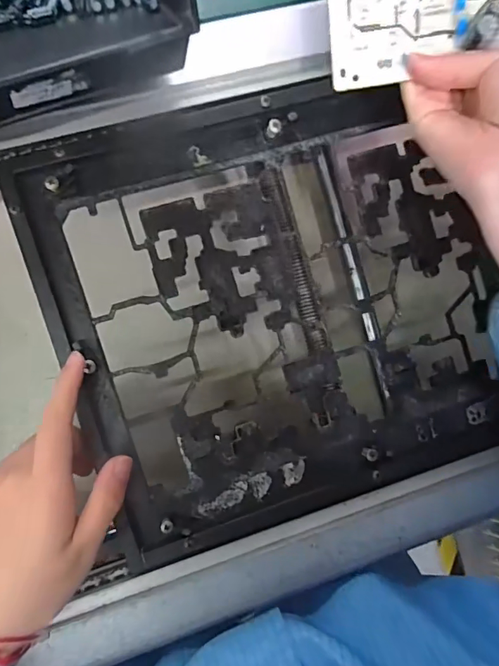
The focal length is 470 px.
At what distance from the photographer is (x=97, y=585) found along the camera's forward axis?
282 millimetres

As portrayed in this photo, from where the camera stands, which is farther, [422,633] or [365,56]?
[365,56]

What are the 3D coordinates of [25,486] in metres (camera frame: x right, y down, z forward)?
(-0.110, 0.076, 0.221)

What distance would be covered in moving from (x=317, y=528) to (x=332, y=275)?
0.225 metres

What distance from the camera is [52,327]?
0.277 metres

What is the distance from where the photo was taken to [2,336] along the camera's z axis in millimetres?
372

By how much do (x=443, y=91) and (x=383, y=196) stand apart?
0.070 meters

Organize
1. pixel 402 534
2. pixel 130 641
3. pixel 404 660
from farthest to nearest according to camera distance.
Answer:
pixel 402 534 > pixel 130 641 > pixel 404 660

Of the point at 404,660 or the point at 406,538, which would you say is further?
the point at 406,538

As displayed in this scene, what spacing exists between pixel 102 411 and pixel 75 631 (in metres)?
0.133

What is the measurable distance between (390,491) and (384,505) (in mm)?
11

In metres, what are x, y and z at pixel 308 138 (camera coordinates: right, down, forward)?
(0.039, -0.127, 0.326)

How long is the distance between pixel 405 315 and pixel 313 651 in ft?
0.951

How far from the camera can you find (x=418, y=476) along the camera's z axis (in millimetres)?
317

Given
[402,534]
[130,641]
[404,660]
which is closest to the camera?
[404,660]

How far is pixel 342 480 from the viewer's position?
307 mm

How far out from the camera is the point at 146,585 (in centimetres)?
27.7

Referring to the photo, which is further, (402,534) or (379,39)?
(402,534)

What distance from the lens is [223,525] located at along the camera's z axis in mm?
289

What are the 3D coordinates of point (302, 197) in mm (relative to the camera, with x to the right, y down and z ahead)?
(47, -119, 435)

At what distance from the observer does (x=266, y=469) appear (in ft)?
0.995

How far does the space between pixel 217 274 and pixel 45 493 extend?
165 mm

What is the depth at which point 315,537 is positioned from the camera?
11.49 inches
